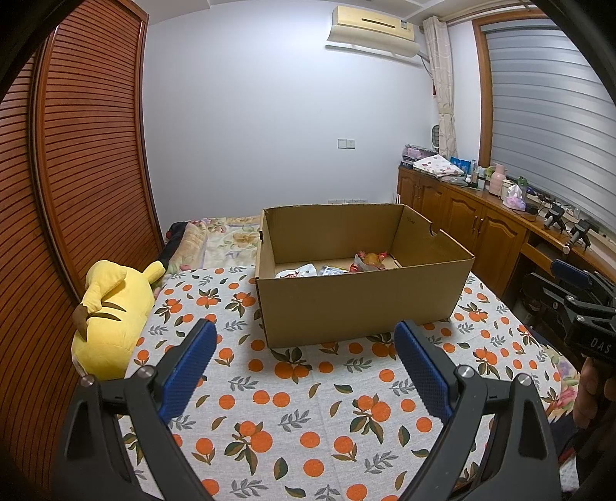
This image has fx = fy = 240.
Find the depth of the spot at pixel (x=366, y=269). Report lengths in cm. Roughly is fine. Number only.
39
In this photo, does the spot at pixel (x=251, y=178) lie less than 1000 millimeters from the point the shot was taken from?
no
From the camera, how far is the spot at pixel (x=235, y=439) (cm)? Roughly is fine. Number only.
19
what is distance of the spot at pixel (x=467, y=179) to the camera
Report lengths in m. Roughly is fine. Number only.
1.50
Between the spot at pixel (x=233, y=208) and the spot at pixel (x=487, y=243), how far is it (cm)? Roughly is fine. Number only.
214
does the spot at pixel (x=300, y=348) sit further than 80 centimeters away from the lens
no
